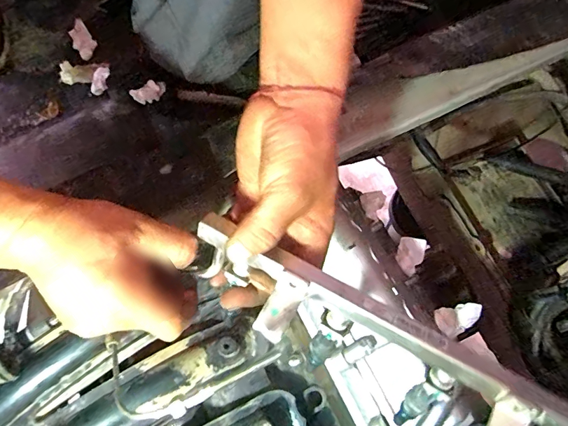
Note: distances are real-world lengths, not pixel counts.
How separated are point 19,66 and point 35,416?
43.8cm

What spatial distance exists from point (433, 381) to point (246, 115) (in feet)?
0.71

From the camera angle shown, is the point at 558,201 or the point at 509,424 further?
the point at 558,201

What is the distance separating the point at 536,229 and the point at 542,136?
121 mm

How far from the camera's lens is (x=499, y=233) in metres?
0.59

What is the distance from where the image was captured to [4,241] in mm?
250

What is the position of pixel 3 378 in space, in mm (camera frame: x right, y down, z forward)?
(-215, 127, 317)

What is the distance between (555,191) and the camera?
20.58 inches

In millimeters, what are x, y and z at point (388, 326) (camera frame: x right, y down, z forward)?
(65, 70, 256)

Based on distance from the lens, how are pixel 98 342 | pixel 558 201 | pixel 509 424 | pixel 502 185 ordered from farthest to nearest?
pixel 502 185 → pixel 558 201 → pixel 98 342 → pixel 509 424

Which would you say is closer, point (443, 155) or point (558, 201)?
point (558, 201)

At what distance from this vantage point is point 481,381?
0.805 ft

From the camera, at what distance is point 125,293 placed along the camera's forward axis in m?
0.25

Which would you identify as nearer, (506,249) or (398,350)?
(398,350)

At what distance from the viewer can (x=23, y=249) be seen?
0.26m

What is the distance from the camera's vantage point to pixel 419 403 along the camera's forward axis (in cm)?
28.5

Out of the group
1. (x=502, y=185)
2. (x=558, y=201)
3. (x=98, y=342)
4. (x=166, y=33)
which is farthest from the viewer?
(x=502, y=185)

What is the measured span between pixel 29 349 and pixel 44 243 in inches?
6.11

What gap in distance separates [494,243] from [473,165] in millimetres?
117

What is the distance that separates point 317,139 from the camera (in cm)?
25.6

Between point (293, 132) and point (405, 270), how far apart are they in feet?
0.86

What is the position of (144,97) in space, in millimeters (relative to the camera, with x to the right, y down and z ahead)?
(-160, -133, 476)

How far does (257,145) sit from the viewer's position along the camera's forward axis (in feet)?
0.94
